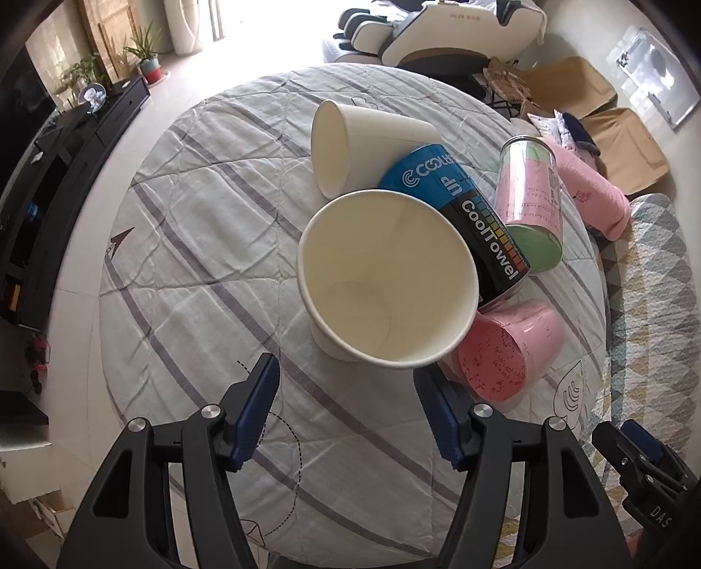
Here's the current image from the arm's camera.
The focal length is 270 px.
### Tell me the distance from the viewpoint to the spot at column 213, row 201. No need to be exact.
Close to 7 inches.

### Out of the spot at column 308, row 417 and the spot at column 527, row 357, which is closer in?
The spot at column 527, row 357.

### What's the z-distance of the spot at column 281, row 65 from the camera? No need to be exact.
The spot at column 281, row 65 sits about 51 inches away.

### In the actual world, the spot at column 308, row 417 is how far from the spot at column 527, row 357? No need to be exact.
It comes to 5 inches.

### Nearer to camera: the spot at column 222, row 103, or the spot at column 351, row 305?
I'd say the spot at column 351, row 305.

### How far are the spot at column 372, row 130 and the spot at column 213, row 201 from each other? No need to be exact.
Just about 5 inches.

### Along the viewing direction, how far away is the spot at column 372, row 130? No need to be exact.
I'd estimate 6 inches.

